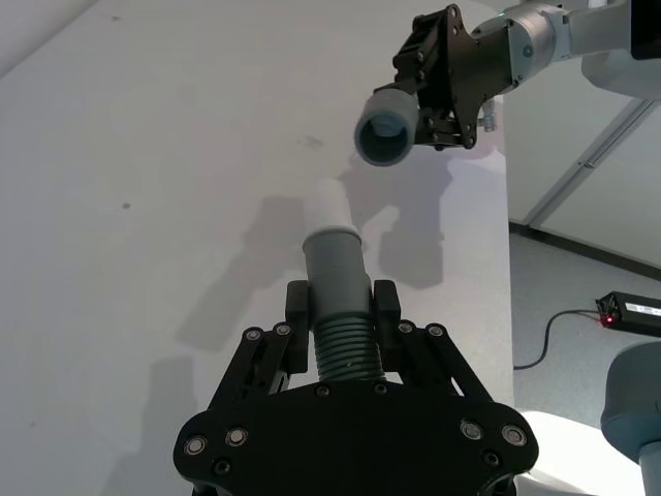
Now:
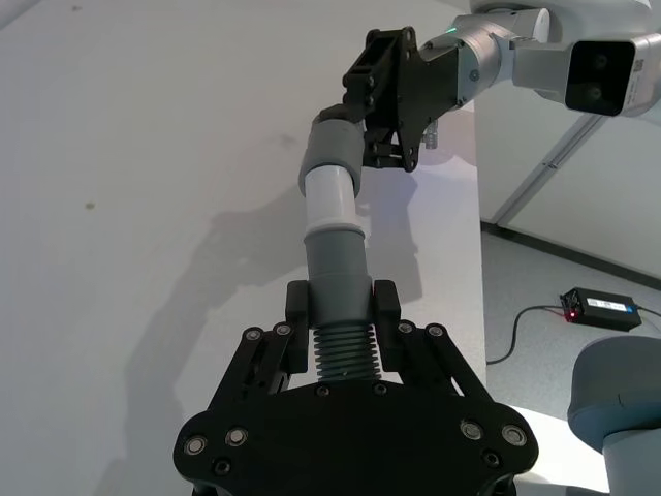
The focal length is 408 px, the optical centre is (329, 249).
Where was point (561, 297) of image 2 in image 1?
[597, 301]
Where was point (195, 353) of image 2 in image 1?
[223, 348]
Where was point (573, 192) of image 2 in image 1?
[611, 192]
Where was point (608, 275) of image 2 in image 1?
[649, 279]
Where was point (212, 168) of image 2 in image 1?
[240, 169]
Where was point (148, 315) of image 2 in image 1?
[178, 310]
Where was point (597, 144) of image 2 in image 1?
[637, 142]
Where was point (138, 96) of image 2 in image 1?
[171, 101]
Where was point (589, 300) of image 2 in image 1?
[627, 304]
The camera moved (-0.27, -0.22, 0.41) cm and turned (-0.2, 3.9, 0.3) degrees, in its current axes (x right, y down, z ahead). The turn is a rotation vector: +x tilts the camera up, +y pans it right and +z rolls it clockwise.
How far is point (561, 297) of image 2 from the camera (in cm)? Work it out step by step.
Match in image 1: (597, 301)
Lens distortion: small
Without the rotation = (597, 301) rotated by (0.2, -3.9, -0.3) degrees = (559, 296)
Disparity in x = 559 - 561 = -2 px, too small to triangulate
Estimated depth ≈ 173.3 cm
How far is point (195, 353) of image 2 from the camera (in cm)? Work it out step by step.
Match in image 1: (223, 348)
Lens distortion: small
Without the rotation = (223, 348) rotated by (0.2, -3.9, -0.3) degrees = (193, 349)
Disparity in y = 349 - 353 = -4 px, too small to triangulate
Estimated depth ≈ 27.6 cm
